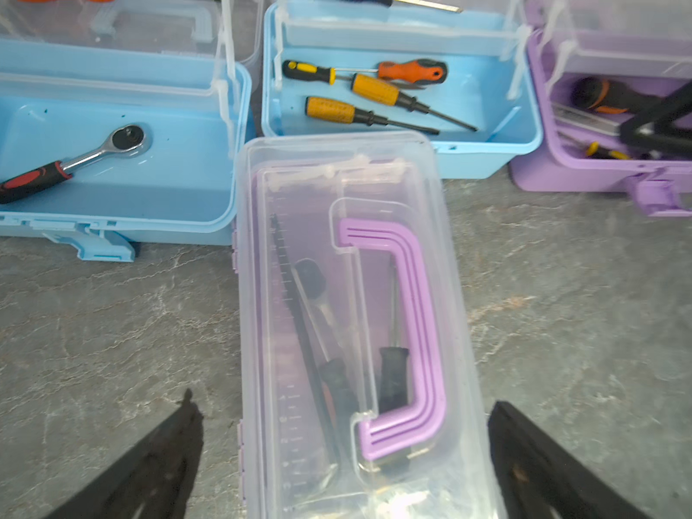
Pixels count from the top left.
Between the spot at (364,71) and the spot at (437,357), the more distant from the lens is the spot at (364,71).
Between the spot at (401,411) and the spot at (505,181), the more distant from the lens is the spot at (505,181).
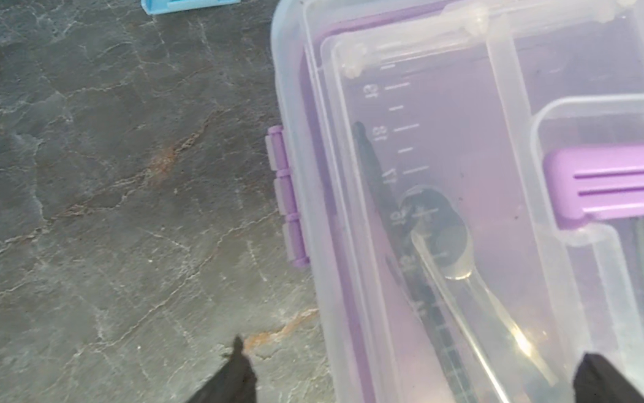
Between the spot at (178,103) and the spot at (620,379), the more distant from the lens is the spot at (178,103).
Between the spot at (152,129) and the spot at (605,365), the more distant from the lens is the spot at (152,129).
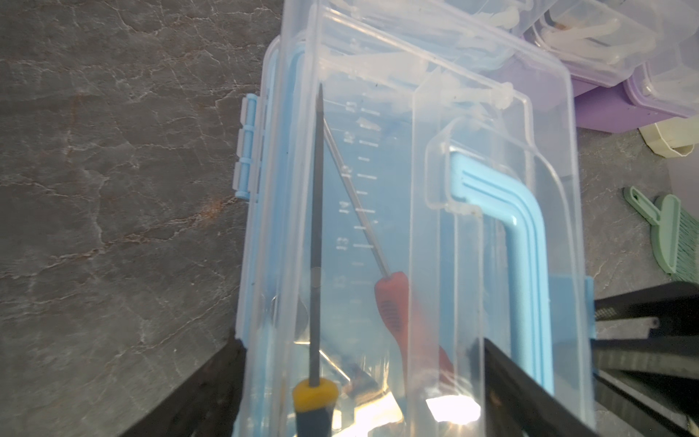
Between the spot at (573,86) and the spot at (219,96), the more distant from the lens is the spot at (573,86).
Between the spot at (171,227) and the spot at (635,280), the more distant from the lens is the spot at (635,280).
